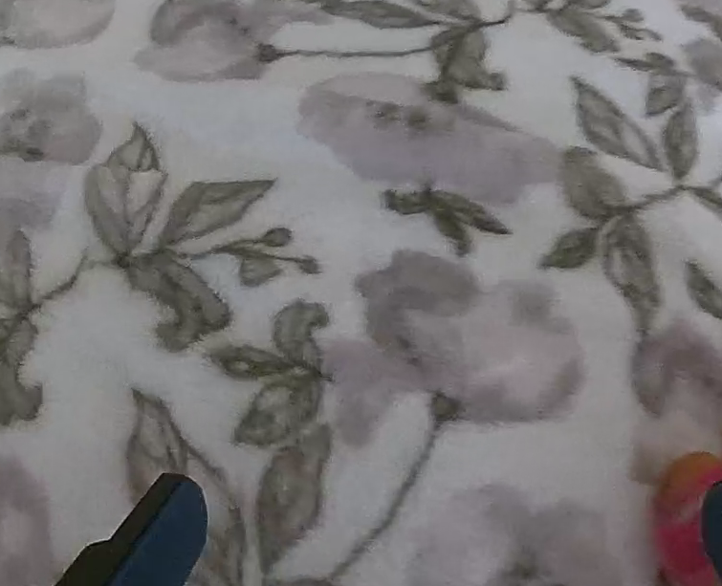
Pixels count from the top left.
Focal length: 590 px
1. Is pixel x=270, y=125 located more distant from the camera compared to pixel x=142, y=320? Yes or no?
yes
2. how far away is pixel x=696, y=346 from the camera in this shot
A rough figure will do. Tell me briefly.
Approximately 0.17 meters.
3. Next: depth of pixel x=114, y=112 minus depth of pixel x=514, y=518. A rough figure will do. Tell me briefly.
Close to 0.03 meters.
4. Please report the distance between the lens and pixel x=717, y=416. A rough figure will do. Tell me briefly.
0.16 meters from the camera.
5. What's the camera depth reading for pixel x=379, y=449? A rough figure will do. Answer in a sentence.
The camera is 0.15 meters from pixel x=379, y=449.
